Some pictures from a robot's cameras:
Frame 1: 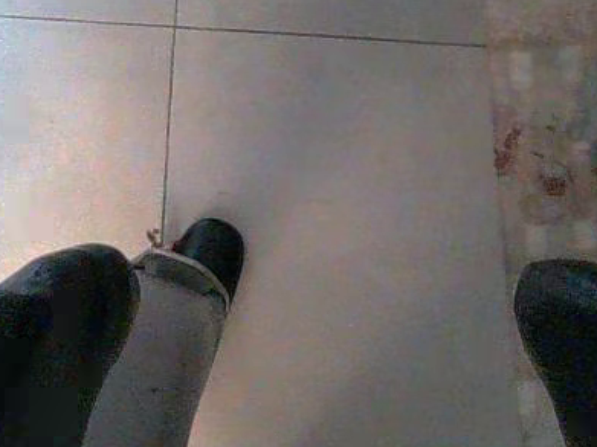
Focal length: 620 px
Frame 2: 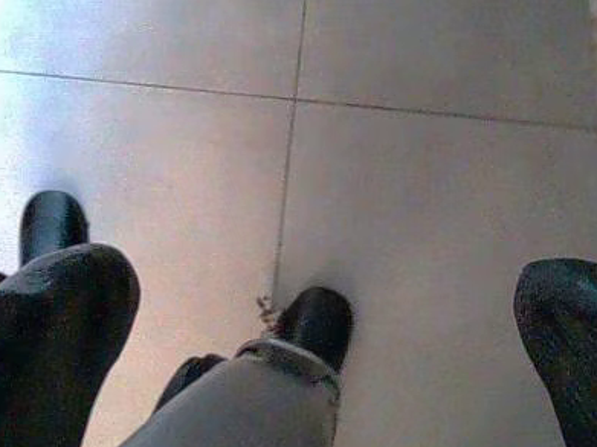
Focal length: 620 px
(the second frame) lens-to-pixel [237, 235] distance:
64 centimeters
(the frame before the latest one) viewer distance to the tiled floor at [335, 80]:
63 centimeters
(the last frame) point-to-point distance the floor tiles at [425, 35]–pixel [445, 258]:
24 centimeters
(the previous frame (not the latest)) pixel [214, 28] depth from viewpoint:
62 centimeters
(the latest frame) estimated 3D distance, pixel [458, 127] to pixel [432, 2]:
14 centimeters
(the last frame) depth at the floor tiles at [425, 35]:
65 centimeters
